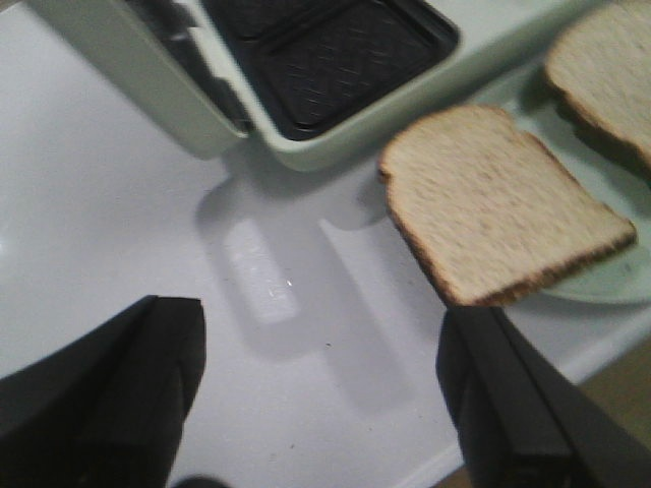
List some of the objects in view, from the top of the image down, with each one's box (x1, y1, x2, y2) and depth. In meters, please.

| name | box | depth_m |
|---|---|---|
| bread slice | [545, 0, 651, 176] | 0.313 |
| light green plate | [473, 62, 651, 303] | 0.272 |
| bread slice | [379, 106, 637, 306] | 0.287 |

